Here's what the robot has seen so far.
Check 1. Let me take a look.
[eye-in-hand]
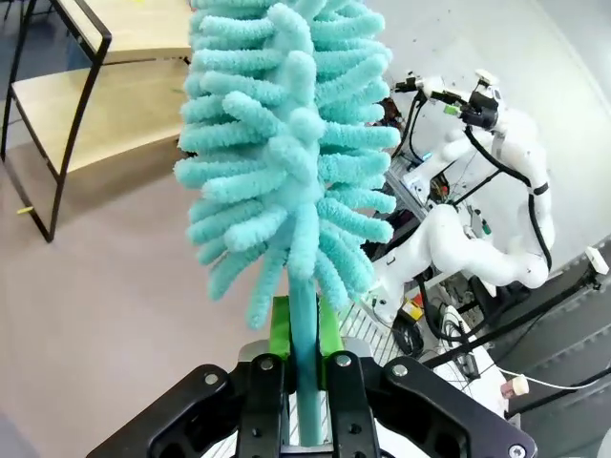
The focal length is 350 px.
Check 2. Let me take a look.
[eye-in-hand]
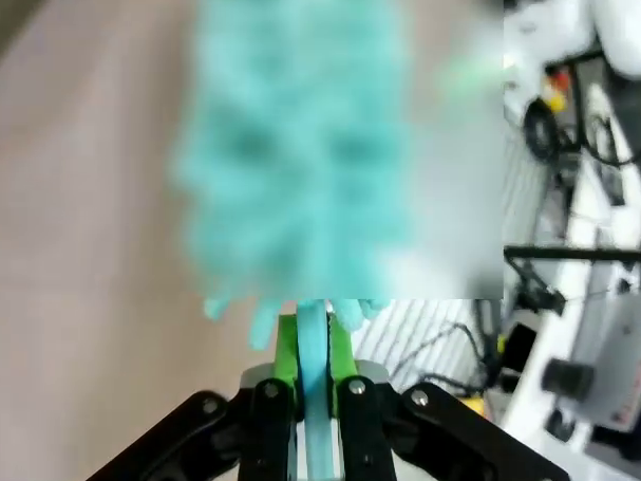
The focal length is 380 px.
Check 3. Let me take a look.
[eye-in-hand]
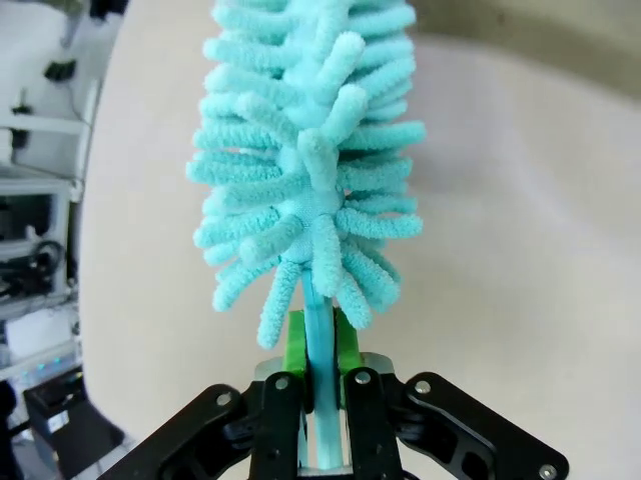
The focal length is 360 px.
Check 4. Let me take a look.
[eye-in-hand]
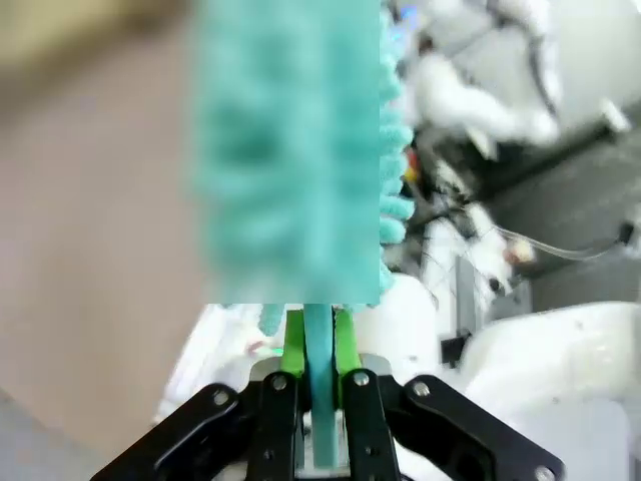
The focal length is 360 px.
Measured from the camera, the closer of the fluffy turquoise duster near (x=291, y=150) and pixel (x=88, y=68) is the fluffy turquoise duster near (x=291, y=150).
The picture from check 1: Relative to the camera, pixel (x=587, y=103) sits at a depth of 248.0 cm.
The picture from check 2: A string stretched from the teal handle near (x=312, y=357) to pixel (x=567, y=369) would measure 77.3 cm.
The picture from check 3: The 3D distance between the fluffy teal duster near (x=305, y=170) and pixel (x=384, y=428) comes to 7.2 cm.
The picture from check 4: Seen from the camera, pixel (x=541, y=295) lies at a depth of 248.6 cm.
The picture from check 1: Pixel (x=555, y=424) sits 187.4 cm from the camera.
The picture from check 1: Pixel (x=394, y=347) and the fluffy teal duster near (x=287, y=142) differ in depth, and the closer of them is the fluffy teal duster near (x=287, y=142).
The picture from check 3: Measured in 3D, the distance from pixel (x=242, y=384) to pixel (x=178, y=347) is 6.5 cm.
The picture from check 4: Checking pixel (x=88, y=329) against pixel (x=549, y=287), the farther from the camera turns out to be pixel (x=549, y=287).
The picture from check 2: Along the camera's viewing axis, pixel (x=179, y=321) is 32.3 cm out.
